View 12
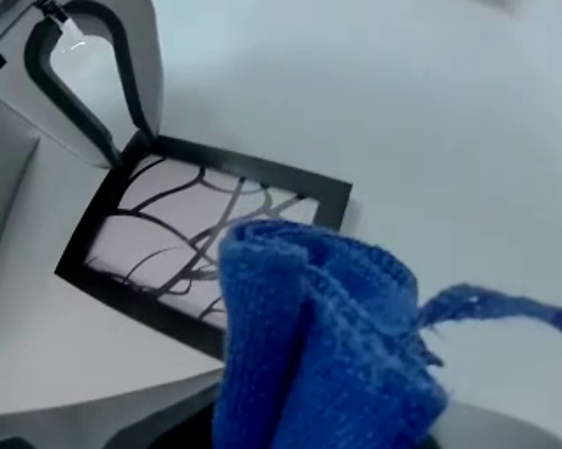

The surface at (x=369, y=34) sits 22.6 centimeters from the camera.
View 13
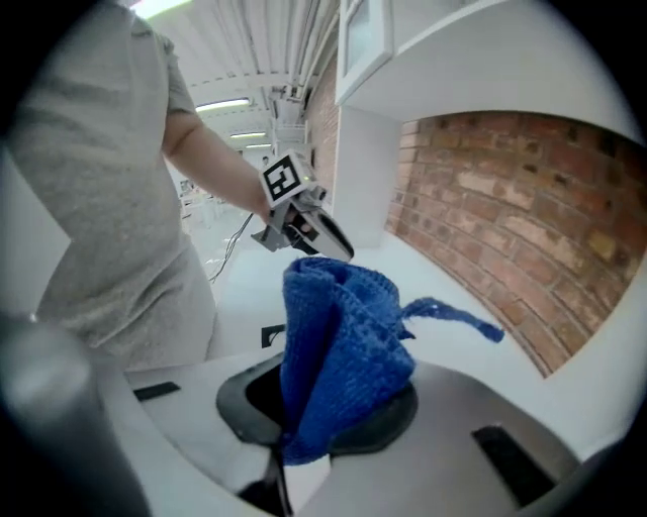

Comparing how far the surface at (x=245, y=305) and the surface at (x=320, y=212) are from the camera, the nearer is the surface at (x=320, y=212).
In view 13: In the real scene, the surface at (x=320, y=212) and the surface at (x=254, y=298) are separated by 26.3 centimeters, point to point.
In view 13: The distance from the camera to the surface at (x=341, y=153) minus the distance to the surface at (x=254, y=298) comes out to 7.3 centimeters.
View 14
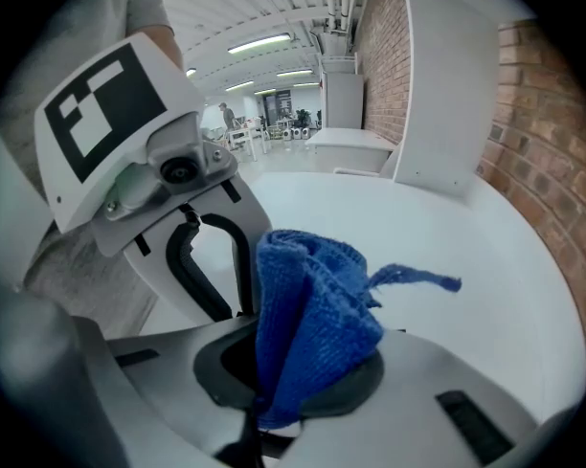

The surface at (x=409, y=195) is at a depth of 26.7 centimeters.
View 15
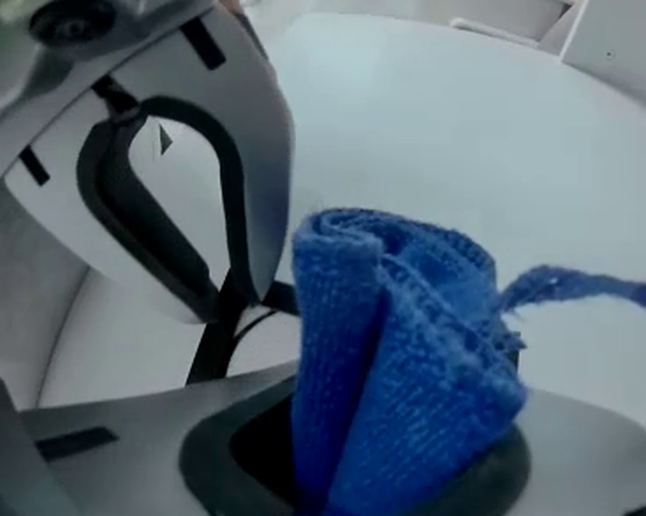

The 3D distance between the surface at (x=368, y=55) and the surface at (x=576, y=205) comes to 24.2 centimeters.
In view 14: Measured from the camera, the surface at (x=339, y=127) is 167.3 centimeters away.
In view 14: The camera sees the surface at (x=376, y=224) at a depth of 21.1 centimeters.
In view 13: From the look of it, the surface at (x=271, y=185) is 21.2 centimeters from the camera.
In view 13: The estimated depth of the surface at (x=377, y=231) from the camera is 61.4 centimeters.
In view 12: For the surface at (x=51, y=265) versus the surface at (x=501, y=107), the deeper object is the surface at (x=501, y=107).
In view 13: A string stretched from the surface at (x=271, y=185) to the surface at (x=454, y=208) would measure 49.7 centimeters.
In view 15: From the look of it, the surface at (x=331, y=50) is 23.9 centimeters from the camera.
